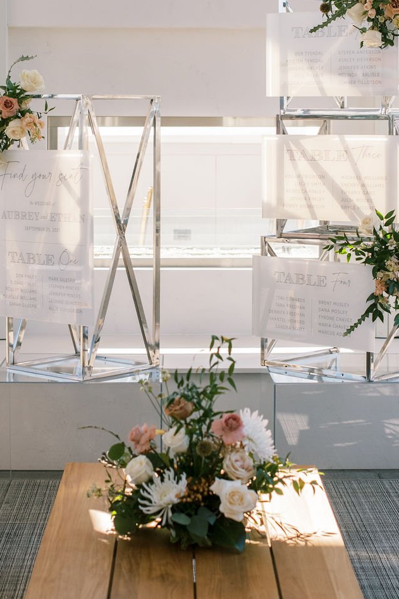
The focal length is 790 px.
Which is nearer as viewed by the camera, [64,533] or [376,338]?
[64,533]

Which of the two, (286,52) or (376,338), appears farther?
(376,338)

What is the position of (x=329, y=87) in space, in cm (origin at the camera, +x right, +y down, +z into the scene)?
(52, -84, 311)

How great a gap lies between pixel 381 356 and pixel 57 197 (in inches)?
57.7

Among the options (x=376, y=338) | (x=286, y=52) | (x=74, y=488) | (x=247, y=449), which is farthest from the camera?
(x=376, y=338)

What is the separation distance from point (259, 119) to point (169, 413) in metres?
2.65

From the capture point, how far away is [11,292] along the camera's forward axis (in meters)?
3.19

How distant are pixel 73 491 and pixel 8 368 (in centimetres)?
91

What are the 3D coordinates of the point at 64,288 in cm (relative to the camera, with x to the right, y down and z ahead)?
(-52, -4, 306)

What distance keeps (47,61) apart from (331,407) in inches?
96.1

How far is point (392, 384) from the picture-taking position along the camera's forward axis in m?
3.29

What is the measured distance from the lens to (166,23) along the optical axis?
4209mm

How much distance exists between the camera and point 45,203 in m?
3.06

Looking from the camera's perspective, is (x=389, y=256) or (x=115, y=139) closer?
(x=389, y=256)

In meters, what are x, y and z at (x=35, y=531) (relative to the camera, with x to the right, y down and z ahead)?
(-0.65, 0.91, 3.20)

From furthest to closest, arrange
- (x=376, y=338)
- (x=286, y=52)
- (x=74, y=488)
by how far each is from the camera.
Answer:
1. (x=376, y=338)
2. (x=286, y=52)
3. (x=74, y=488)

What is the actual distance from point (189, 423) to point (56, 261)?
117 centimetres

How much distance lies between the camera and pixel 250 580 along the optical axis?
2025 mm

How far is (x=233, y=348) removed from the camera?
421 cm

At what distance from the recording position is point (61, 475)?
343 cm

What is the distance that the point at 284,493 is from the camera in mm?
2563

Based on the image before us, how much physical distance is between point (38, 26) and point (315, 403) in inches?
99.0

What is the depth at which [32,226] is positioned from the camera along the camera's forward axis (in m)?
3.09
